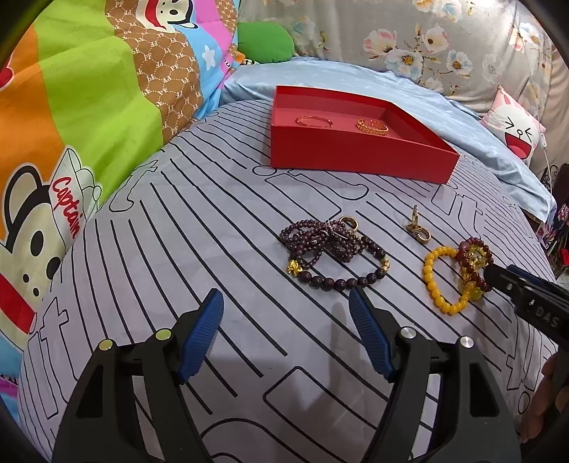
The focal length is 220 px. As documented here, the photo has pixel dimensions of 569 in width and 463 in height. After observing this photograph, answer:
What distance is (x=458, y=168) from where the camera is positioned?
11.41 inches

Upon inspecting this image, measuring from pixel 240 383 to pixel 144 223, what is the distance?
15.2 cm

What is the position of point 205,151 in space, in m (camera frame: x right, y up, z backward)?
(-0.100, 0.100, -0.250)

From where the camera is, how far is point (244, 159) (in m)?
0.240

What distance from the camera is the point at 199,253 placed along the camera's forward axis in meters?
0.152

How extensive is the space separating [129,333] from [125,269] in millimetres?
53

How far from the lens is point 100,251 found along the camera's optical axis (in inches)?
5.58

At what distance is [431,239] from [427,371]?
6.34 inches

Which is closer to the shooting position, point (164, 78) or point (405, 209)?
point (405, 209)

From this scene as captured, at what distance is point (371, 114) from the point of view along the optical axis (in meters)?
0.387

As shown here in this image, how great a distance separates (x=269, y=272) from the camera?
0.482 ft

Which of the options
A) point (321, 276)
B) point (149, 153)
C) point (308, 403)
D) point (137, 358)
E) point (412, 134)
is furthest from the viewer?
point (412, 134)

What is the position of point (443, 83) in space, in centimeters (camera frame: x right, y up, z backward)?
(91.4, 85.2, -78.2)

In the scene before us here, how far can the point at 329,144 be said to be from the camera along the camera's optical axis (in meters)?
0.206

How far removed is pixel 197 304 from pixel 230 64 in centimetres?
61.8

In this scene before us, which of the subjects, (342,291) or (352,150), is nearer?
(342,291)

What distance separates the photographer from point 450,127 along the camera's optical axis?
401 mm
